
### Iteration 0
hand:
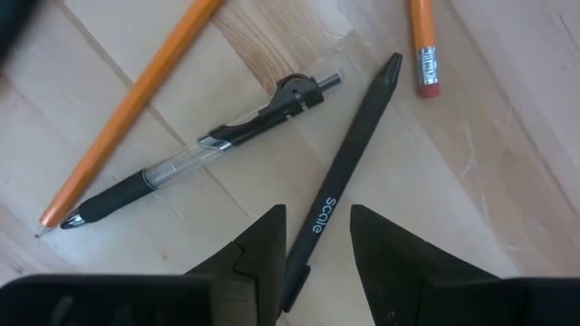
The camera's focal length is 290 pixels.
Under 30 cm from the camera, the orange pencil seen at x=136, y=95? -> Yes.

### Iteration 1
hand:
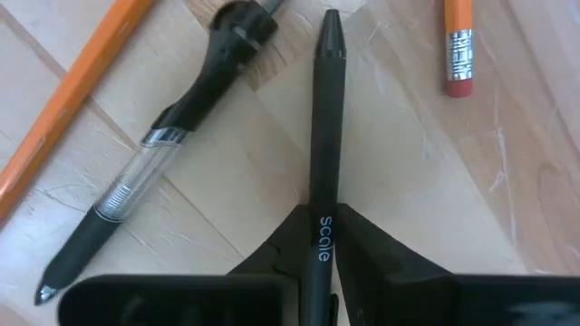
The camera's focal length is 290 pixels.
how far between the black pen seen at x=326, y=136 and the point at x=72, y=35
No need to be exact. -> Roughly 8 cm.
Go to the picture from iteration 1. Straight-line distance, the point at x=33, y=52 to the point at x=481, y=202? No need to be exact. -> Roughly 16 cm.
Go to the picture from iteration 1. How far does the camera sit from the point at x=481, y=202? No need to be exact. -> Roughly 11 cm.
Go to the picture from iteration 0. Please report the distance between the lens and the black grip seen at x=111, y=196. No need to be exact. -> Roughly 13 cm.
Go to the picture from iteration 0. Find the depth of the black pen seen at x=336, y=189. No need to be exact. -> Roughly 13 cm.
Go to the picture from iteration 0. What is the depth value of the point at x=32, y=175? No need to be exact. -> Roughly 14 cm.
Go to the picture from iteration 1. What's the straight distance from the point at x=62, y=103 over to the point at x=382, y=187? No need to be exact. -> Roughly 11 cm.
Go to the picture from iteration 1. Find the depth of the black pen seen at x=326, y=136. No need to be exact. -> Roughly 9 cm.
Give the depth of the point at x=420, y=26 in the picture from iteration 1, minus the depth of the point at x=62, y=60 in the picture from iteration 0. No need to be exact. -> -4 cm.
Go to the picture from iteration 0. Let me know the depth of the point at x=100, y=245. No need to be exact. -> Roughly 15 cm.
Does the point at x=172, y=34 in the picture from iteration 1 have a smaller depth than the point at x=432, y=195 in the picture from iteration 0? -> Yes.
